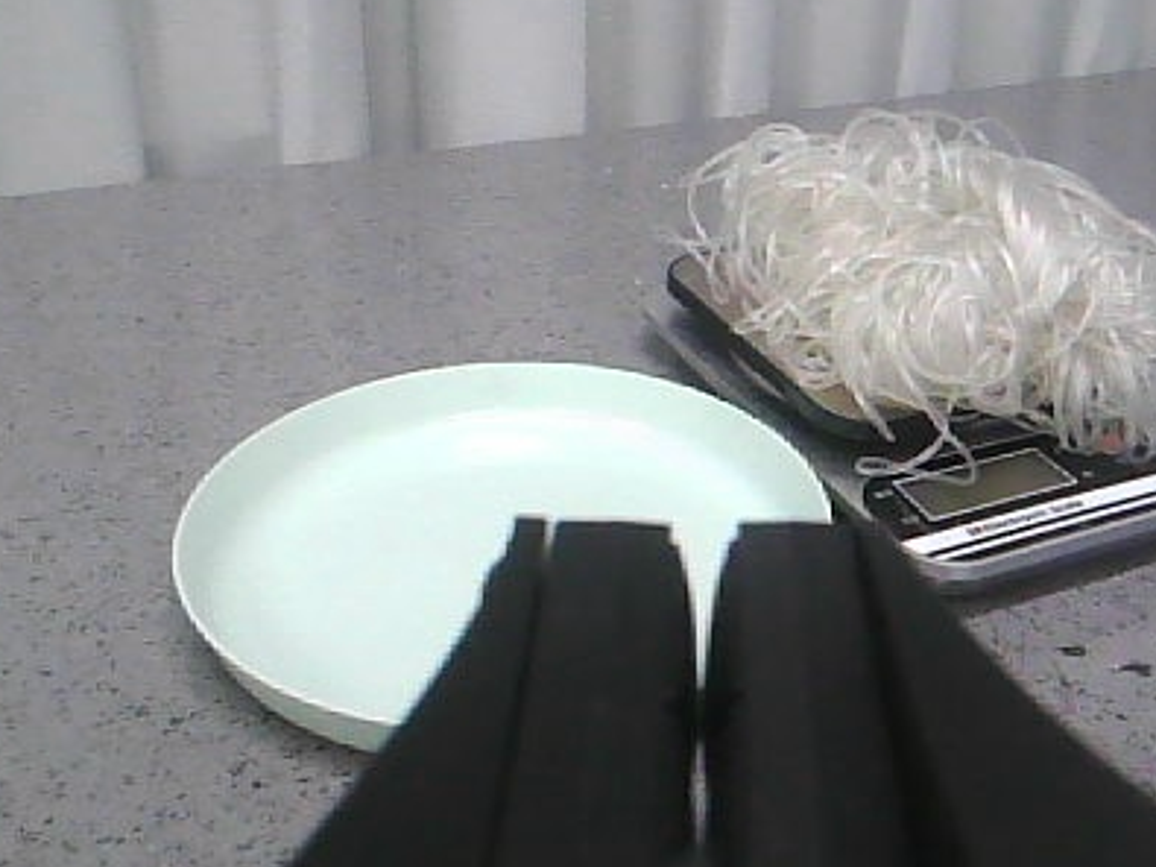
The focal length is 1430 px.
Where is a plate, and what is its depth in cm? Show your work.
Pixel: (338, 543)
Edge pixels: (187, 616), (794, 448)
Apparent span = sqrt((794 - 187)^2 + (616 - 448)^2) = 630 px
True span ≈ 18.3 cm
Distance from the camera = focal length * true span / apparent span = 1430 * 18.3 / 630 = 41.5 cm
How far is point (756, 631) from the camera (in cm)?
10.1
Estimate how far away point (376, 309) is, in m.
0.594
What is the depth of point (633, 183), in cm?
75.5
